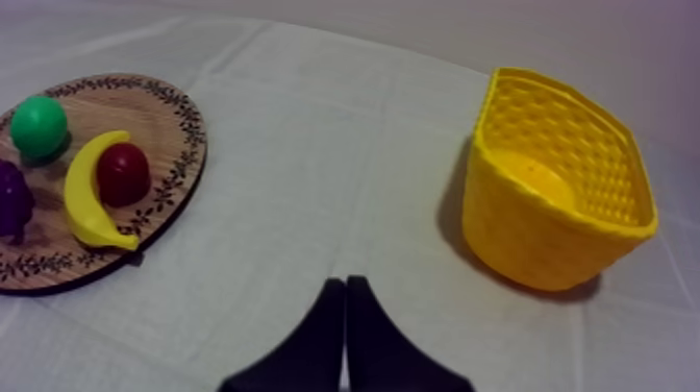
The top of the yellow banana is 3.5 centimeters above the work surface.
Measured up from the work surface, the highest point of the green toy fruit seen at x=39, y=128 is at 5.6 centimeters.
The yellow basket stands 10.6 centimeters high.
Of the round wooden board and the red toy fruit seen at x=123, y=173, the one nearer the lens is the red toy fruit.
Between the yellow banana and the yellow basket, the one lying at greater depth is the yellow basket.
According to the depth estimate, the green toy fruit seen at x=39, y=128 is 28.8 centimeters from the camera.
